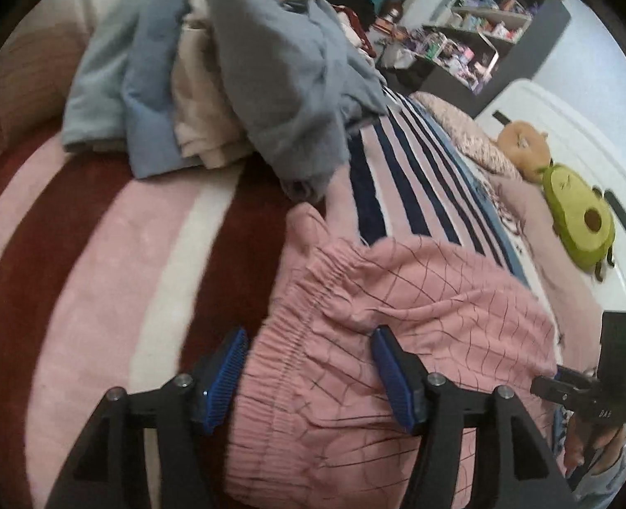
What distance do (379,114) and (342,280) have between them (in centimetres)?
26.0

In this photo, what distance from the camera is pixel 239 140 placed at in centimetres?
17.2

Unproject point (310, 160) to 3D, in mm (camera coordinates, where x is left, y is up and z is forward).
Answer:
(2, 64, 164)

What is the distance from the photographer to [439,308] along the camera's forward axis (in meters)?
0.131

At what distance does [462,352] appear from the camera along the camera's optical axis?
0.402 ft

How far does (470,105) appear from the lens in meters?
1.085

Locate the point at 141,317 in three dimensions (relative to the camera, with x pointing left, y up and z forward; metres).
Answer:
(0.084, -0.030, 0.100)

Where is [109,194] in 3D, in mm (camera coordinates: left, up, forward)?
(136, 42, 126)

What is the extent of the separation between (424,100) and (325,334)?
1.328m

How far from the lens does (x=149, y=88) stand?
0.405 ft

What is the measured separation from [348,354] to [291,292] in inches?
1.62

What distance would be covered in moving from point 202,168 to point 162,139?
0.042m

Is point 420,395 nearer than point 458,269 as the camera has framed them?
Yes

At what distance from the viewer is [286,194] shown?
197 mm

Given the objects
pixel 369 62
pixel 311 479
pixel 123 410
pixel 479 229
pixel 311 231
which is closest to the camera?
pixel 123 410

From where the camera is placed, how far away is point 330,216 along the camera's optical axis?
20.8 centimetres

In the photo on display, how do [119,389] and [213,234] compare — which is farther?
[213,234]

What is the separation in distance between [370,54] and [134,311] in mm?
2013

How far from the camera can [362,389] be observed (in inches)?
4.17

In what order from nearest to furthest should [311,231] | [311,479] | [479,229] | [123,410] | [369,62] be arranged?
[123,410] < [311,479] < [311,231] < [479,229] < [369,62]

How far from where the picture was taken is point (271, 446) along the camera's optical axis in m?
0.085

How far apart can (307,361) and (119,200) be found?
0.152m

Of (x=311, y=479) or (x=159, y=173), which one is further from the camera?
(x=159, y=173)
